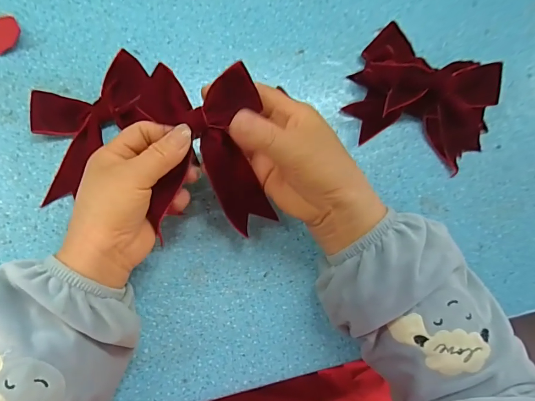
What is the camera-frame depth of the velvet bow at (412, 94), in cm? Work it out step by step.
Opposite edges: (347, 77), (487, 130)
Actual span parallel to the image plane: about 14.3 cm
Span in the image = sqrt((487 - 347)^2 + (130 - 77)^2) = 150 px
Focal length: about 370 px
Distance = focal length * actual span / span in the image = 370 * 14.3 / 150 = 35.3 cm
